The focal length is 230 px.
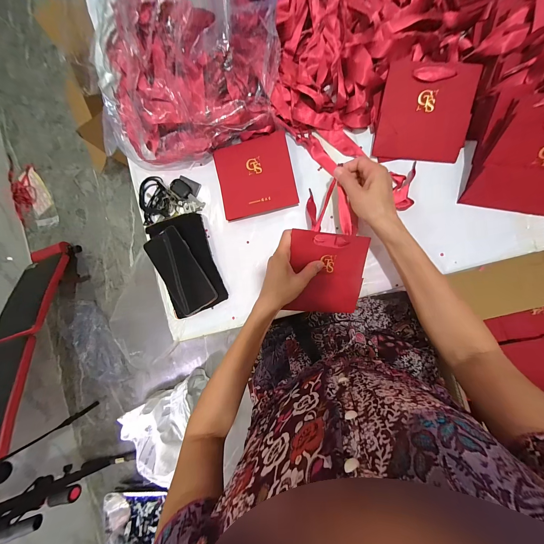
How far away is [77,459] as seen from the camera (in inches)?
57.95

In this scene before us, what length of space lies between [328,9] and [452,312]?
0.504m

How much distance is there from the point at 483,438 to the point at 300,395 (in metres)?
0.171

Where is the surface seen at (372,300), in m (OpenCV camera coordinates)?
(0.220, 0.063, 0.515)

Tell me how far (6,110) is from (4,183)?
0.422 m

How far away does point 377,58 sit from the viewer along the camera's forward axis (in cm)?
38.3

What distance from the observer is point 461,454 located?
0.177 metres

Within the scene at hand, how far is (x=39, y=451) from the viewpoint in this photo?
50.15 inches

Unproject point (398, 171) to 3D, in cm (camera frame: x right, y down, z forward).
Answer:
(22.5, -17.8, 41.6)

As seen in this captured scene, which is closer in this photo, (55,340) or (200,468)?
(200,468)

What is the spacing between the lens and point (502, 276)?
2.208ft

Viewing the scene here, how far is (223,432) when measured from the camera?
34.9cm

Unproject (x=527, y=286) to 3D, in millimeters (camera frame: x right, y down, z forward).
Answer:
(698, 40, 641)

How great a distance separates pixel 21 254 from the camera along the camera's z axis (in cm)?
140.2

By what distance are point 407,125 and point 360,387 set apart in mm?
427

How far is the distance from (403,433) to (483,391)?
171mm

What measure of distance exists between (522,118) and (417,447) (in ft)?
1.396

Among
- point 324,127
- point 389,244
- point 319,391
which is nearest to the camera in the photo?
point 319,391

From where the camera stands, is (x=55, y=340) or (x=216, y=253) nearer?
(x=216, y=253)

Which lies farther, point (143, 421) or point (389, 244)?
point (143, 421)

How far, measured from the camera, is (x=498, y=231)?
39.2 cm

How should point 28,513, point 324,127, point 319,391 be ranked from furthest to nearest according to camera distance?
1. point 28,513
2. point 324,127
3. point 319,391

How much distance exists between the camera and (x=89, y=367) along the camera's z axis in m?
1.420
